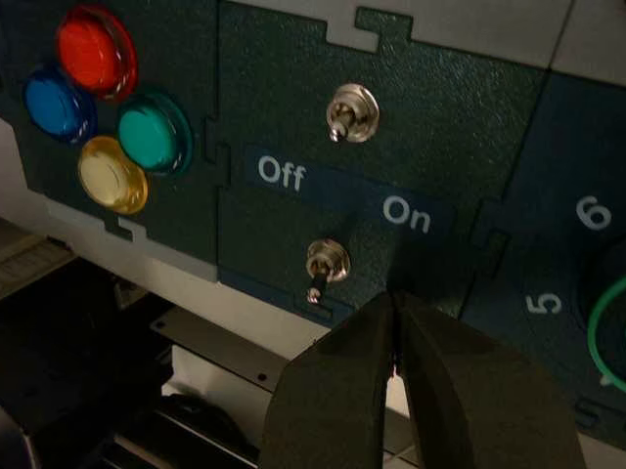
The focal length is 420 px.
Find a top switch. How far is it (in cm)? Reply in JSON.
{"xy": [96, 51], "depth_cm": 14.1}
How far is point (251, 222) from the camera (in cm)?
15.8
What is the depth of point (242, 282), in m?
0.174
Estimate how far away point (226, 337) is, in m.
0.504
